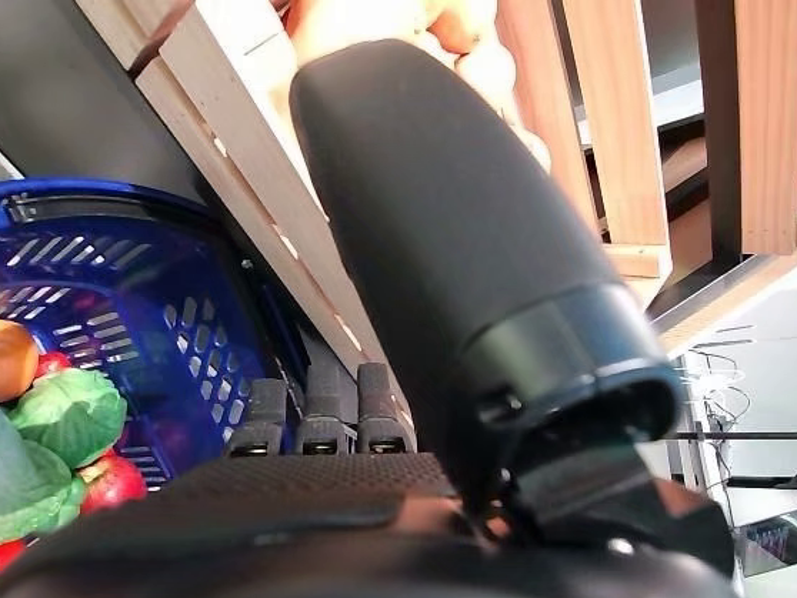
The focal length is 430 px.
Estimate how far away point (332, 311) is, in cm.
32.1
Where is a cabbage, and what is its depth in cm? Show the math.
Location: (72, 413)
Endpoints: (37, 380), (106, 449)
Span in pixels = √((106 - 37)² + (449 - 380)²) = 98 px
Actual span ≈ 9.1 cm
Depth = focal length × actual span / span in pixels = 430 × 9.1 / 98 = 39.9 cm
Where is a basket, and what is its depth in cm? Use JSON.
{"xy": [109, 270], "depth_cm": 37.9}
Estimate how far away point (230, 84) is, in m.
0.205
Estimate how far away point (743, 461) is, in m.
1.766
